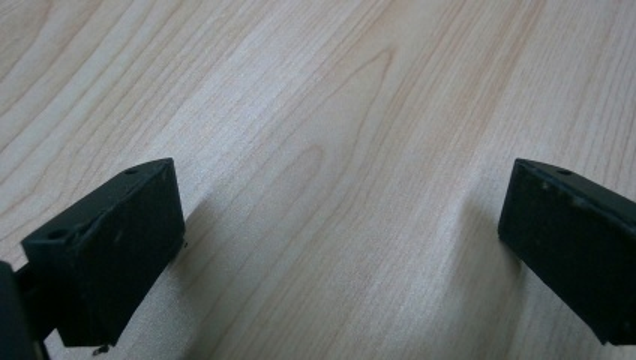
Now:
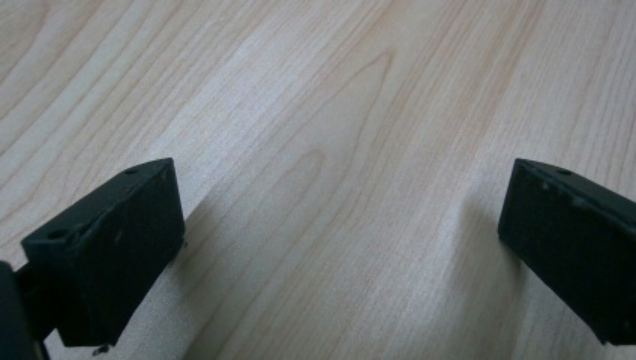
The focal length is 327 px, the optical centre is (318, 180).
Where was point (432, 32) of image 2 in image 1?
[433, 29]
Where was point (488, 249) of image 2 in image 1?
[486, 245]
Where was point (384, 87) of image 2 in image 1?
[384, 84]
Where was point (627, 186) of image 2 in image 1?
[626, 184]
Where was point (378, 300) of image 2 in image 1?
[377, 294]
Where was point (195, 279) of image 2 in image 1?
[195, 272]
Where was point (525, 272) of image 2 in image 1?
[524, 269]
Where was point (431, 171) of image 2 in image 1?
[430, 167]
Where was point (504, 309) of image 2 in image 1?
[502, 304]
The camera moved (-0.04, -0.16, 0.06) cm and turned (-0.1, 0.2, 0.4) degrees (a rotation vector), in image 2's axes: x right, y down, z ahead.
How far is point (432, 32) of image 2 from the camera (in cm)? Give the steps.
Same point in image 1: (433, 29)
Lens distortion: small
Corrected for the turn = (433, 29) rotated by (0.1, -0.2, -0.4) degrees = (431, 28)
Shift in y = 28 - 32 = -4 px, too small to triangulate
Depth by eye: about 12.4 cm
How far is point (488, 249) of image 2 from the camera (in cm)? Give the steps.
Same point in image 1: (486, 245)
Lens distortion: small
Corrected for the turn = (486, 245) rotated by (0.1, -0.2, -0.4) degrees = (485, 243)
Shift in y = 243 - 249 = -6 px, too small to triangulate
Depth by eye: about 9.4 cm
